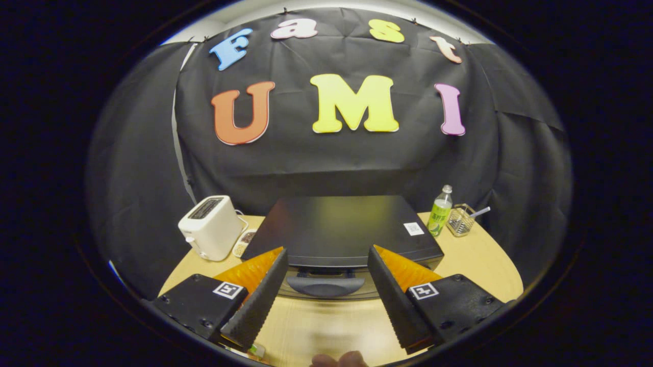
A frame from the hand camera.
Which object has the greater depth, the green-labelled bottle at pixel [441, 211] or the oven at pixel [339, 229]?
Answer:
green-labelled bottle
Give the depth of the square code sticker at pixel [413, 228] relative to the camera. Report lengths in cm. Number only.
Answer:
25
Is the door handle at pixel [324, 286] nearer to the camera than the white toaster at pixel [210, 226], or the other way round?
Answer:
door handle
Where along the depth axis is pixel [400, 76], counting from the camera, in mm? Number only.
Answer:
513
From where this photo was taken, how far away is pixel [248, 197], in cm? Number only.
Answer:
66
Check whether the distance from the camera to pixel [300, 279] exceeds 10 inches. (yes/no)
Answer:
No
